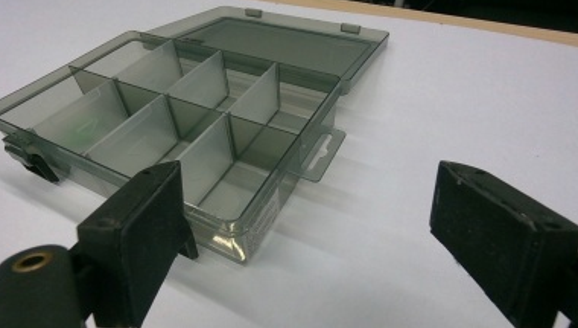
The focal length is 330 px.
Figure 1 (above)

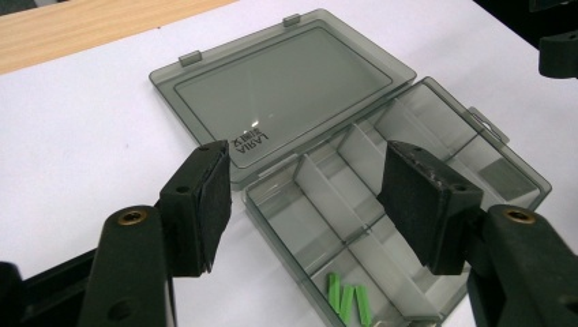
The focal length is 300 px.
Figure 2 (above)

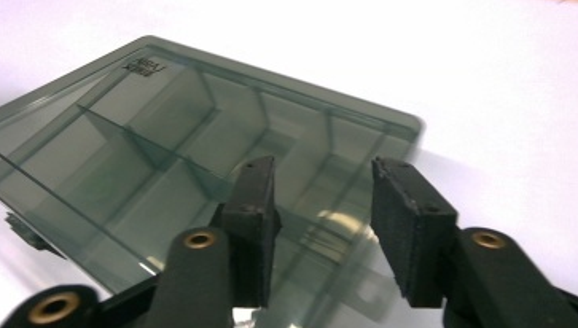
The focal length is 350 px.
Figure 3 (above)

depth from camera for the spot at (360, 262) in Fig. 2 ~0.210m
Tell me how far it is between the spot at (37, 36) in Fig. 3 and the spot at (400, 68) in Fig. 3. ~0.371m
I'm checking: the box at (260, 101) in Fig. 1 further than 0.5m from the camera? no
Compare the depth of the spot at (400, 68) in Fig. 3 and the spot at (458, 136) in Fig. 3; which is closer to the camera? the spot at (458, 136) in Fig. 3
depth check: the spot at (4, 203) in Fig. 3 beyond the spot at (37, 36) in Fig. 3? no
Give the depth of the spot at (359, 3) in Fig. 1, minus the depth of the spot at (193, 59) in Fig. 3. 0.239m
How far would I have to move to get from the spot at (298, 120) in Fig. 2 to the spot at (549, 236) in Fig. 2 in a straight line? ~0.206m
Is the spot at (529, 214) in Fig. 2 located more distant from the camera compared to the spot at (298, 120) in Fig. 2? no
